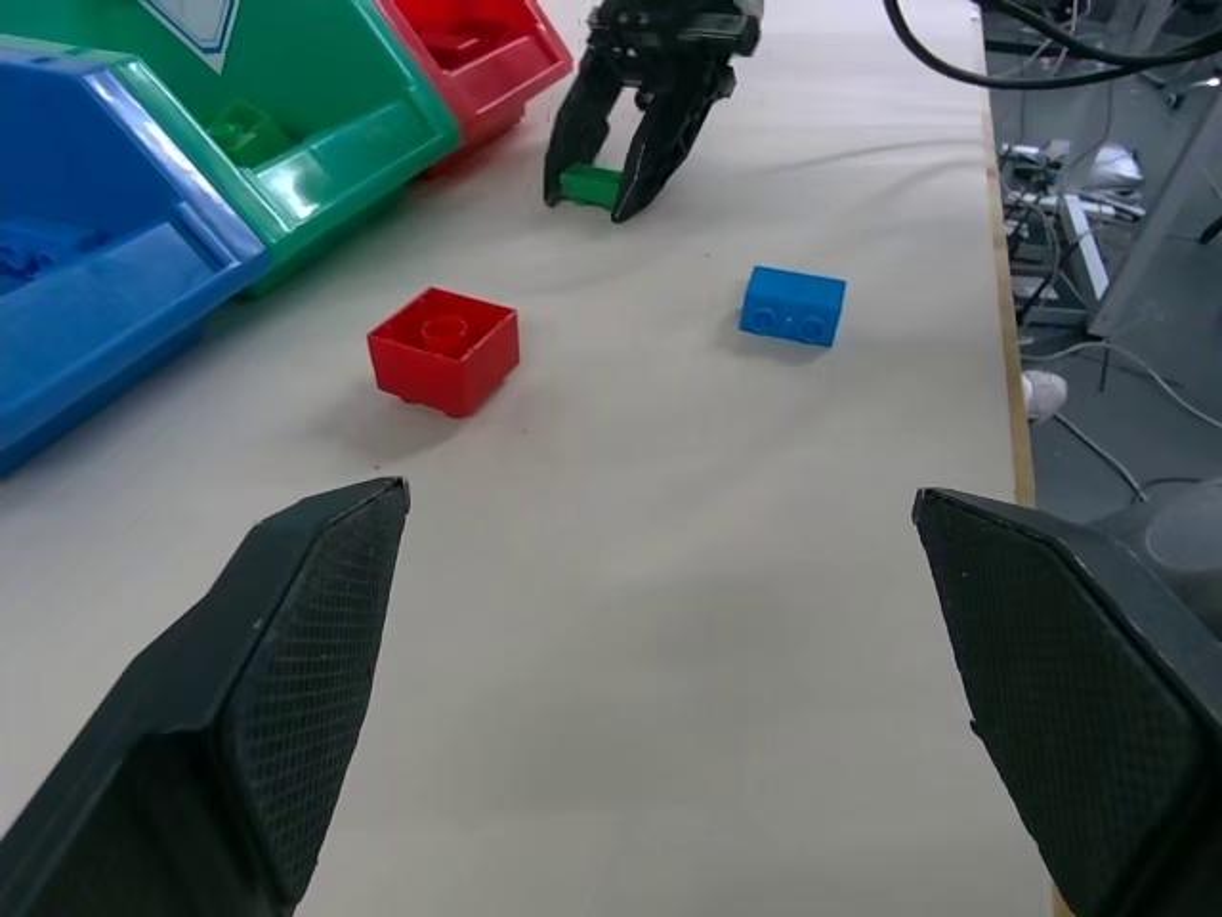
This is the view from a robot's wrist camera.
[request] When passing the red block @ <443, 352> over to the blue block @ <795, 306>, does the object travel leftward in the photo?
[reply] no
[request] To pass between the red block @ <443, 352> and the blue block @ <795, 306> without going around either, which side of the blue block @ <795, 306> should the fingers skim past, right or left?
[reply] left
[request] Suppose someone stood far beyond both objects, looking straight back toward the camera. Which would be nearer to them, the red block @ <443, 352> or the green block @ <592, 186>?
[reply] the green block
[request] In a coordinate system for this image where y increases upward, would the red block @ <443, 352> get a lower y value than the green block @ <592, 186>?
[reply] yes
